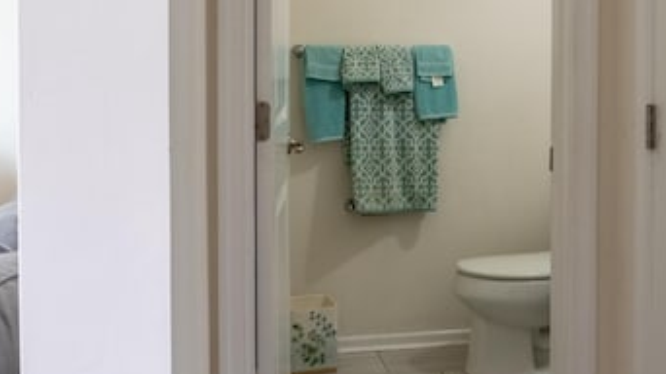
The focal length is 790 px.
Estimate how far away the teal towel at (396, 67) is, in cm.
317.6
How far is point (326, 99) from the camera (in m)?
3.135
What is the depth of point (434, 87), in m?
3.232
